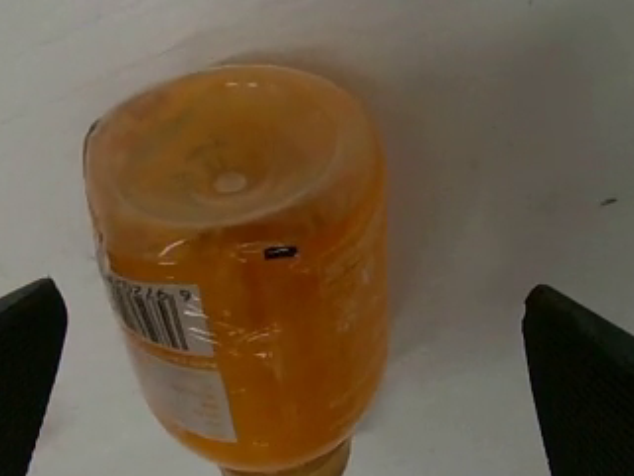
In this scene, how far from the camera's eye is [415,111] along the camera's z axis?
0.645ft

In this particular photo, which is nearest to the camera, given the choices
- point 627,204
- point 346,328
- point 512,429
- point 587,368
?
point 587,368

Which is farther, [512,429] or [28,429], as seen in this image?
[512,429]

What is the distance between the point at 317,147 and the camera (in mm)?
156

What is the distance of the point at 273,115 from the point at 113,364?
0.120m

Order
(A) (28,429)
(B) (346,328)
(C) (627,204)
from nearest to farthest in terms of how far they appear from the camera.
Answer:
(A) (28,429) < (B) (346,328) < (C) (627,204)

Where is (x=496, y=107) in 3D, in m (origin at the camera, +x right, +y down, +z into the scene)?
(0.045, -0.033, 0.194)

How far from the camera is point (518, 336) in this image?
0.751 feet

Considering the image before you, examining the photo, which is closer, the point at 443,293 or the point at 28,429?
the point at 28,429

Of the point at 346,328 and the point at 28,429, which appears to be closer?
the point at 28,429

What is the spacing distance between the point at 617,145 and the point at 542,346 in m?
0.081

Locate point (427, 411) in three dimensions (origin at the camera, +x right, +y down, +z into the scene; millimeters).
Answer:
(35, 55, 246)

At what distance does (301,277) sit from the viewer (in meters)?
0.145

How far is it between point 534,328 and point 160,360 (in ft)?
0.241

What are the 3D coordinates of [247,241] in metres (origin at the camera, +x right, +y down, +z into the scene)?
(-0.012, 0.001, 0.140)

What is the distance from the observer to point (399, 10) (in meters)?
0.184

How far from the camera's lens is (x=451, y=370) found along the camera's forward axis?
0.777 ft

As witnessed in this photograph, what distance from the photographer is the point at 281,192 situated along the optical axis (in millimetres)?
148

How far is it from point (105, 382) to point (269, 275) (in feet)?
0.426

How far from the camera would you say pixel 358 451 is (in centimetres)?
25.3

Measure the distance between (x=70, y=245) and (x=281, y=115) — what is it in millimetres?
94

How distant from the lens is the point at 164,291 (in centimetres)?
14.5
